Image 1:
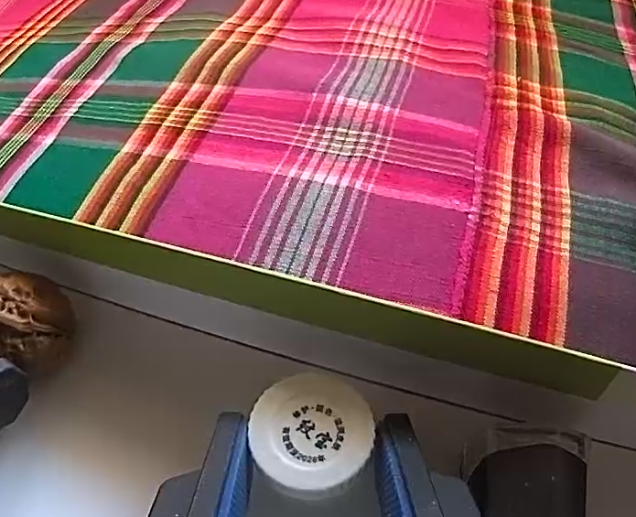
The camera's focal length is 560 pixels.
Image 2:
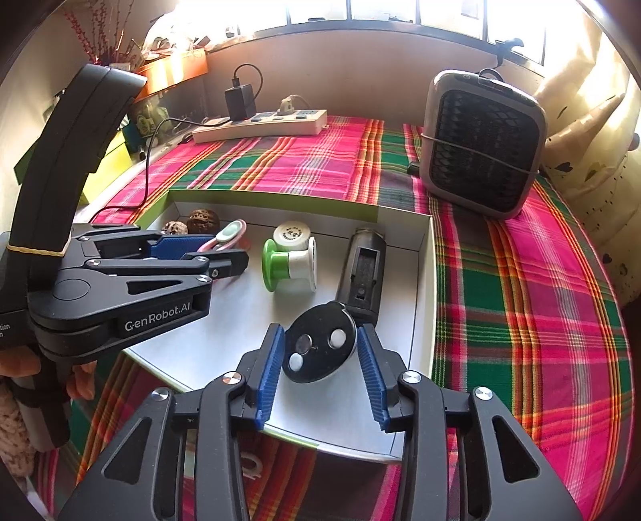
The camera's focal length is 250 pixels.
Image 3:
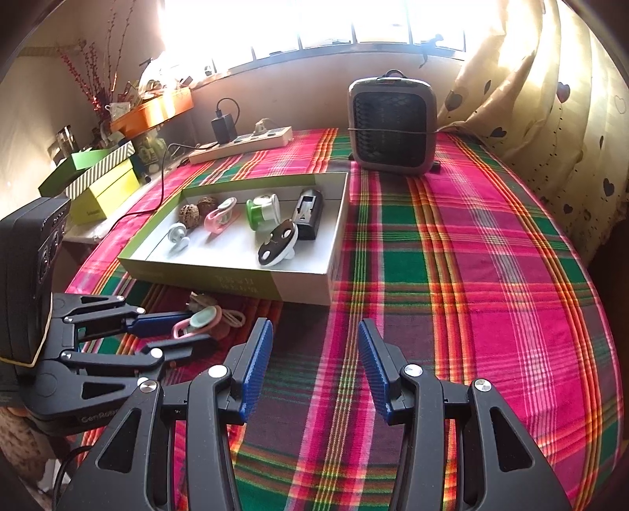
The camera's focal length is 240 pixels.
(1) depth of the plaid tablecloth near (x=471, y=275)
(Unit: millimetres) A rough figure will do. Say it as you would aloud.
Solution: one hundred seventy millimetres
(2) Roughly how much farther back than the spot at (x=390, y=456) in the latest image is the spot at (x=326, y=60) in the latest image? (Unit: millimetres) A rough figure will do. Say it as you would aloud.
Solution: three hundred thirty-nine millimetres
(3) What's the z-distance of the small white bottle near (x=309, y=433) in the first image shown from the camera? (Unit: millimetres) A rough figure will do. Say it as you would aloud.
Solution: one hundred nine millimetres
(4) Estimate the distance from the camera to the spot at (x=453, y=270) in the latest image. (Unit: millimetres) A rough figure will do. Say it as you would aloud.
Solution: one hundred seventy-eight millimetres
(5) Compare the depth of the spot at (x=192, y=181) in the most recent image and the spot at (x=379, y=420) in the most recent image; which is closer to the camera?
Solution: the spot at (x=379, y=420) in the most recent image
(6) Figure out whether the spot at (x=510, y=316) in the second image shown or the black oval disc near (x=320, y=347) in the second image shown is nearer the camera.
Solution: the black oval disc near (x=320, y=347) in the second image shown
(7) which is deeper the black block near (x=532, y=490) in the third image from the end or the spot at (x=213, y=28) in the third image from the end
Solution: the spot at (x=213, y=28) in the third image from the end
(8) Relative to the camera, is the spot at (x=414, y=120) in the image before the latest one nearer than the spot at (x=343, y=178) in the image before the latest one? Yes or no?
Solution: no
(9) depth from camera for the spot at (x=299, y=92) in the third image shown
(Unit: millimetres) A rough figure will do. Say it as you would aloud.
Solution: five hundred fourteen millimetres
